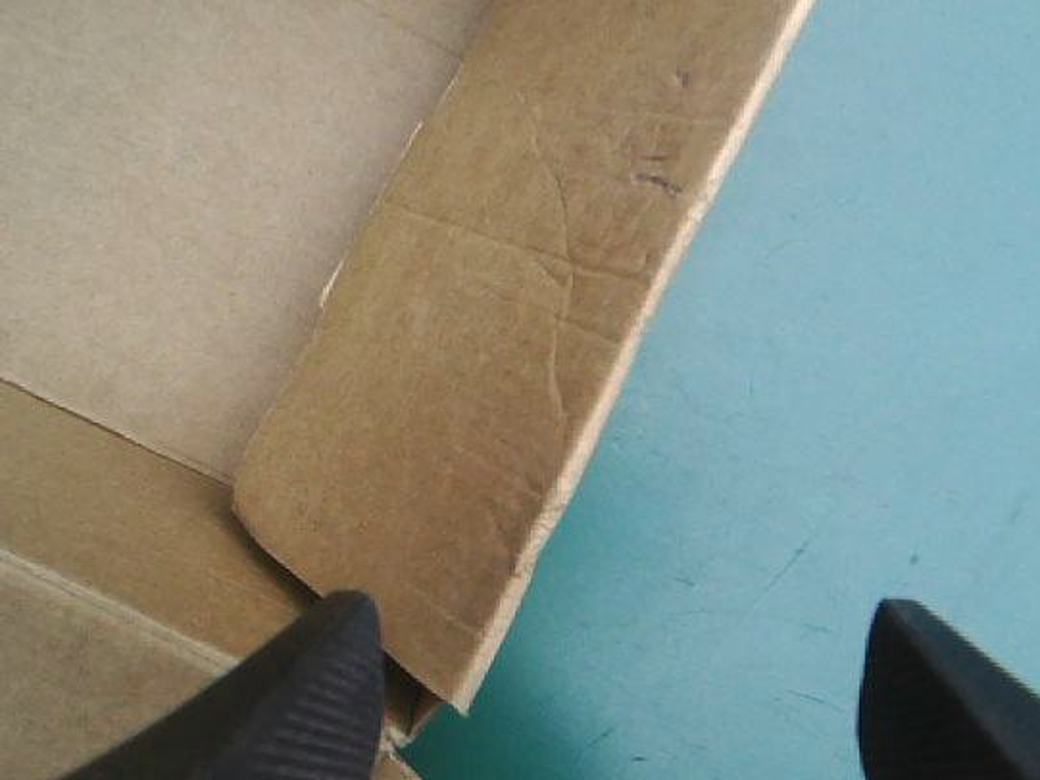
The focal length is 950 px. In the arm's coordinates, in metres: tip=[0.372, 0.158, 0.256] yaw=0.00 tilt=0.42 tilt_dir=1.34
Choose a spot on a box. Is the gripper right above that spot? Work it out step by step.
Box: at (139, 429)
Spot straight below the gripper: (557, 541)
Error right in the image: about -0.121 m
Error up in the image: about 0.031 m
Image right, in the arm's axes = (cos(yaw), sin(yaw)) = (cos(0.00), sin(0.00)) = (1.000, 0.000)
Image up, in the arm's axes = (-sin(yaw), cos(yaw)) = (0.000, 1.000)
Move = error right * image right + error up * image up = -0.121 * (1.000, 0.000) + 0.031 * (0.000, 1.000) = (-0.121, 0.031) m
New position = tip + move = (0.372, 0.158) + (-0.121, 0.031) = (0.251, 0.189) m
Length of the move = sqrt((-0.121)^2 + 0.031^2) = 0.125 m
Lined up (within 0.02 m)? 0.125 >= 0.02, so no
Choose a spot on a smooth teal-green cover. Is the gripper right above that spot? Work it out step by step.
Smooth teal-green cover: at (933, 375)
Spot straight below the gripper: (557, 541)
Error right in the image: about 0.120 m
Error up in the image: about 0.054 m
Image right, in the arm's axes = (cos(yaw), sin(yaw)) = (cos(0.00), sin(0.00)) = (1.000, 0.000)
Image up, in the arm's axes = (-sin(yaw), cos(yaw)) = (0.000, 1.000)
Move = error right * image right + error up * image up = 0.120 * (1.000, 0.000) + 0.054 * (0.000, 1.000) = (0.120, 0.054) m
New position = tip + move = (0.372, 0.158) + (0.120, 0.054) = (0.492, 0.212) m
Length of the move = sqrt(0.120^2 + 0.054^2) = 0.132 m
Lined up (within 0.02 m)? 0.132 >= 0.02, so no
